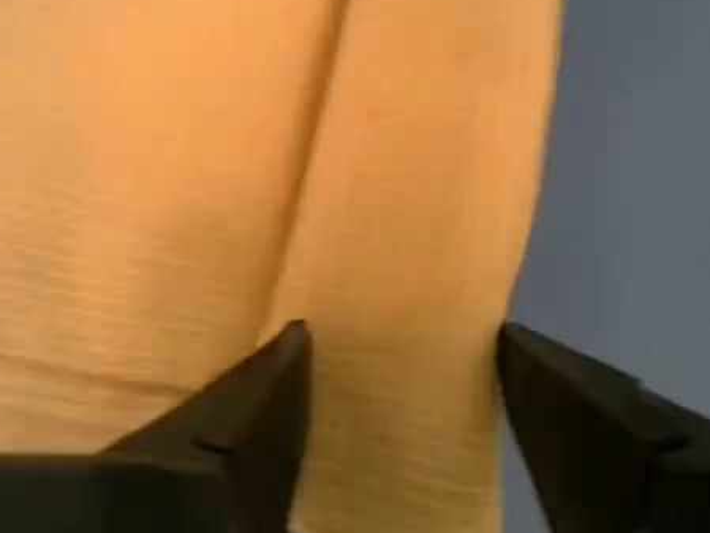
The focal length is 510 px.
- How far is point [541, 522] from me, looking through this camera?
(1) 147 mm
(2) 101 mm
(3) 48 mm
(4) 70 mm
- 1
- closer one? point [329, 52] / point [709, 285]
(1) point [329, 52]
(2) point [709, 285]
- 1
- Point [652, 10] vs point [470, 173]: is the first one nearer the camera?
(1) Yes
(2) No
- 2
- Depth of point [130, 0] from the viewer?
(1) 227 mm
(2) 64 mm
(3) 120 mm
- 3
- Find the depth of point [375, 404].
(1) 64 mm
(2) 127 mm
- 2
